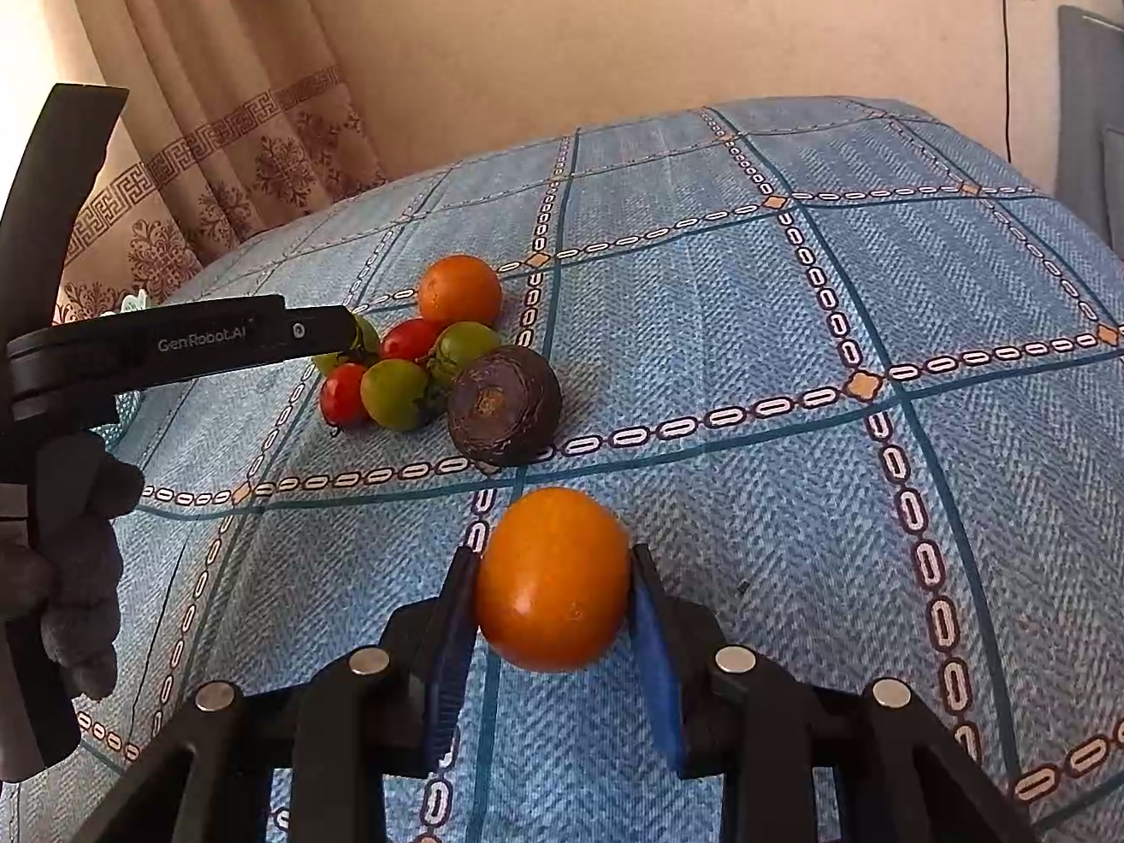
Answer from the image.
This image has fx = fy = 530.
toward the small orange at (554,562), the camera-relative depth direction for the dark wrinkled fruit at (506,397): closer
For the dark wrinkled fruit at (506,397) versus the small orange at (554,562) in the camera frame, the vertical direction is up.
